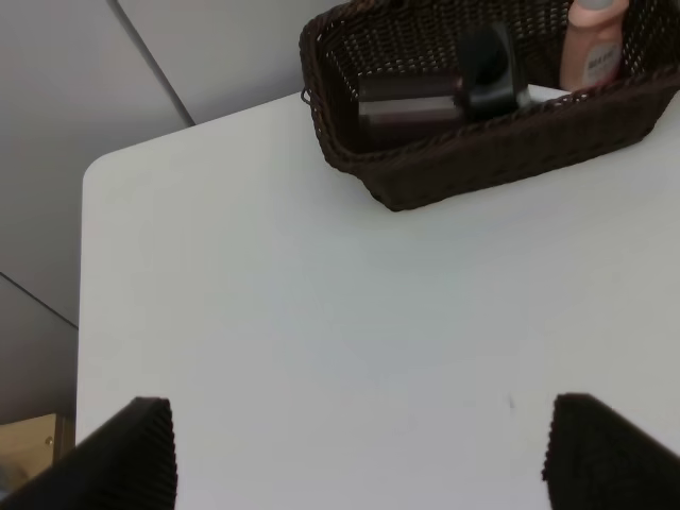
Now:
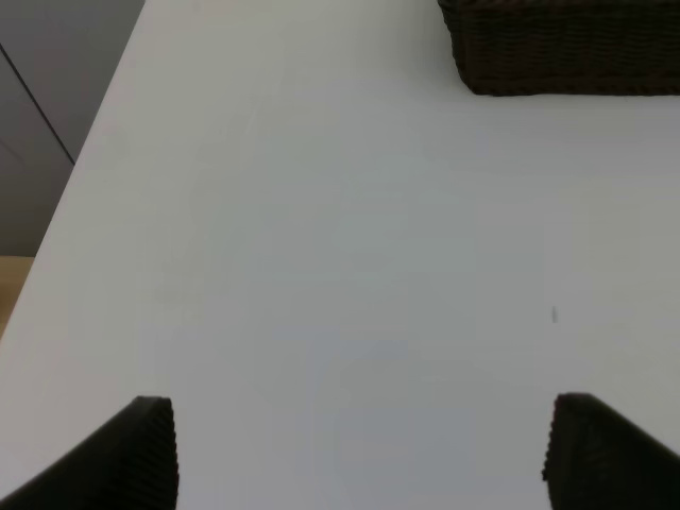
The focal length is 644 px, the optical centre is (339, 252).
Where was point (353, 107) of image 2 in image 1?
[297, 252]
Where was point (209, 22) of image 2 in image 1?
[149, 197]
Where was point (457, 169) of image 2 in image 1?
[399, 290]
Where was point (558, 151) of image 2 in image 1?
[476, 250]
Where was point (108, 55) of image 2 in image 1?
[60, 222]
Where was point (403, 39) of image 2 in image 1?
[320, 171]
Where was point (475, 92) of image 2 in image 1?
[393, 210]
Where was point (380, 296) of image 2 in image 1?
[370, 430]
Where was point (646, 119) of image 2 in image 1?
[539, 200]
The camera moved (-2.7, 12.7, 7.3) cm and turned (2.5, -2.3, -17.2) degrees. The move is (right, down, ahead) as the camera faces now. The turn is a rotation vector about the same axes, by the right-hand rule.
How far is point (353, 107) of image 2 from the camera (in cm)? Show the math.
Same point in image 1: (297, 252)
Lens distortion: small
Corrected for the turn = (297, 252) rotated by (-2.5, 2.3, 17.2) degrees = (320, 271)
Shift in y = 271 - 107 = 164 px
Pixels from centre = 271 - 252 = 19 px
Depth = (focal length * move down - pixels from centre * move ahead) / shift = (644 * 12.7 - 19 * 7.3) / 164 = (8178.8 - 138.7) / 164 = 8040.1 / 164 = 49.0 cm
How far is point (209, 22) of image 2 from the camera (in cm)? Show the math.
Same point in image 1: (149, 197)
Lens distortion: small
Corrected for the turn = (149, 197) rotated by (-2.5, 2.3, 17.2) degrees = (197, 176)
Shift in y = 176 - 22 = 154 px
Pixels from centre = 176 - 252 = -76 px
Depth = (focal length * move down - pixels from centre * move ahead) / shift = (644 * 12.7 - (-76) * 7.3) / 154 = (8178.8 - (-554.8)) / 154 = 8733.6 / 154 = 56.7 cm
